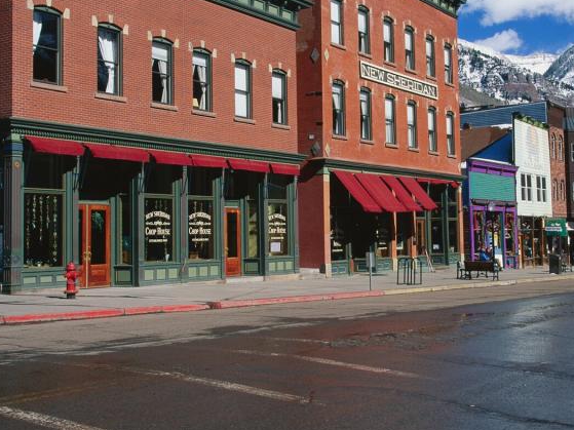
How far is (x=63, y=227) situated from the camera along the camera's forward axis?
2209 centimetres

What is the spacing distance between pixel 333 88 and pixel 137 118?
10.7 meters

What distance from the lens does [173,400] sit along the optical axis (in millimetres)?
8034

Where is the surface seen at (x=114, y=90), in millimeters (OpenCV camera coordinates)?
(-4939, -3582, 23643)

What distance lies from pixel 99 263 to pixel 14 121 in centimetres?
503

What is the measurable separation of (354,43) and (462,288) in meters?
11.6

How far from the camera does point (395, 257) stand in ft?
120

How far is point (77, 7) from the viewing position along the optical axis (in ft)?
73.8

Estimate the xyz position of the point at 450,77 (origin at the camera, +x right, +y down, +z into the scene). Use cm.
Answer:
(854, -720, 4166)

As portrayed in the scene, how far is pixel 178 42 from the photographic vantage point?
25.7 m

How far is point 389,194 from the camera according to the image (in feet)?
113

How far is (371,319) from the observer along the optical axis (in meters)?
16.1

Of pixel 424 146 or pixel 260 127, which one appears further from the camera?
pixel 424 146

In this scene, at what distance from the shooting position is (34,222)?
21.5 meters

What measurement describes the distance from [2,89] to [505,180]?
34.4 m

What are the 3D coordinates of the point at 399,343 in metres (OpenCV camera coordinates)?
(1.72, 1.95, 12.37)

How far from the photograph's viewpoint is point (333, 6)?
32780 millimetres

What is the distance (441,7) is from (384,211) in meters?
13.3

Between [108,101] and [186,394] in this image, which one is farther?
[108,101]

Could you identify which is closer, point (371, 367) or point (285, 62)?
point (371, 367)

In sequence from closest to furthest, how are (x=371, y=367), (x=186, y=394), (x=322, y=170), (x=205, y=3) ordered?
(x=186, y=394) < (x=371, y=367) < (x=205, y=3) < (x=322, y=170)

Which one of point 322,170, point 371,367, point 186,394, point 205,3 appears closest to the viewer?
point 186,394

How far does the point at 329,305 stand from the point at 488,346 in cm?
893
